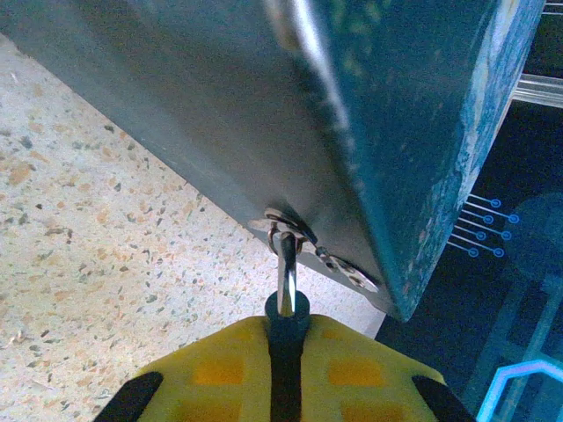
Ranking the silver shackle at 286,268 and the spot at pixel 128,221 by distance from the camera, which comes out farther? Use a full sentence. Comparing how far the silver shackle at 286,268 and the spot at pixel 128,221 are from the camera, the farther is the spot at pixel 128,221.
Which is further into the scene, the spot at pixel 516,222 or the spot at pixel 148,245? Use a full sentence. Of the pair the spot at pixel 516,222 and the spot at pixel 148,245, the one farther out is the spot at pixel 516,222.
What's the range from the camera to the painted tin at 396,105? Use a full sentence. The camera sees the painted tin at 396,105 at a depth of 1.7 inches.
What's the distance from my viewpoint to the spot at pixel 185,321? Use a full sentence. Along the camera's viewing axis, the spot at pixel 185,321 is 5.8 inches out.
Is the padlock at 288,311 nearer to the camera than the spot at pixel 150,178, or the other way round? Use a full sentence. Of the spot at pixel 150,178 and the padlock at 288,311, the camera is closer to the padlock at 288,311.
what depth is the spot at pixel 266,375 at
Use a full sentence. The estimated depth of the spot at pixel 266,375 from the camera is 2.5 inches.
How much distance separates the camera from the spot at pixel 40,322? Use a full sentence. The estimated depth of the spot at pixel 40,322 from the camera is 3.7 inches.
